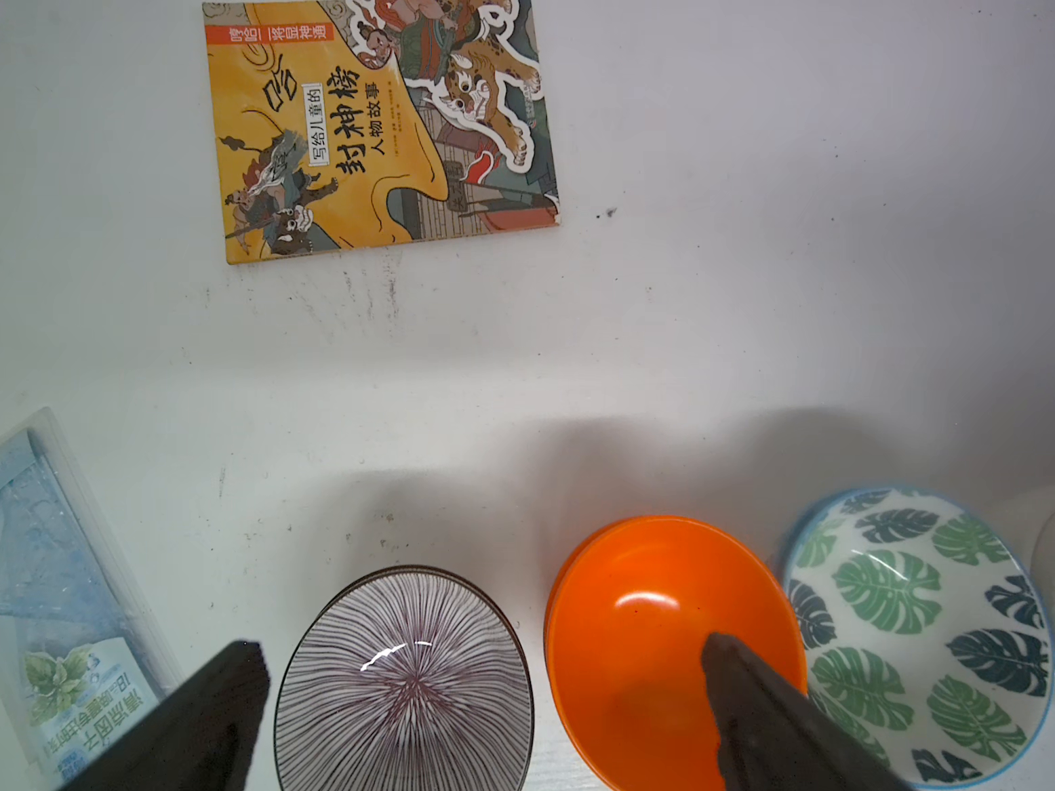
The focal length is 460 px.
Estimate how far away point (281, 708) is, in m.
0.202
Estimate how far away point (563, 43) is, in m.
0.344
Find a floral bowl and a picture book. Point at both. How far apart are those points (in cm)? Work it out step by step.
Floral bowl: at (915, 602), depth ≈ 24.8 cm
Picture book: at (382, 106), depth ≈ 32.2 cm
Gap in the image plane ≈ 42.7 cm
Depth gap = 32.2 - 24.8 = 7.4 cm
Total distance = √(gap in the image plane² + depth gap²) = √(42.7² + 7.4²) = 43.3 cm
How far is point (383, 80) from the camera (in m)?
0.324
